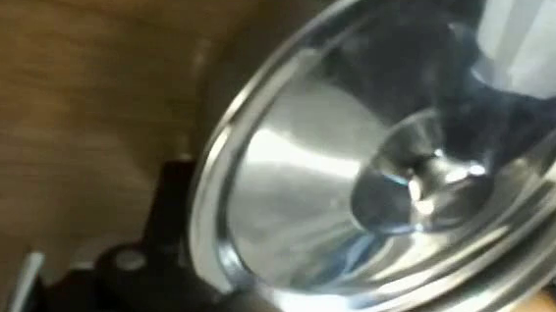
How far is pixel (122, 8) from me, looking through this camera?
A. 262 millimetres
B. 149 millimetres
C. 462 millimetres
B
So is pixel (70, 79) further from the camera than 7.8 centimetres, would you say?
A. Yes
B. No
A
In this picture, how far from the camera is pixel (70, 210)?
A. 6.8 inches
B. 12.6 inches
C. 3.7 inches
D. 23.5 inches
A
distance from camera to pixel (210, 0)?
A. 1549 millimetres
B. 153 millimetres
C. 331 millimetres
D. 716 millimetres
B
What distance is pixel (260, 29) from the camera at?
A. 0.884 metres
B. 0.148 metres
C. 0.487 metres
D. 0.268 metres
B
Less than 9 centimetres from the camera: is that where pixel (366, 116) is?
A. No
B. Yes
A
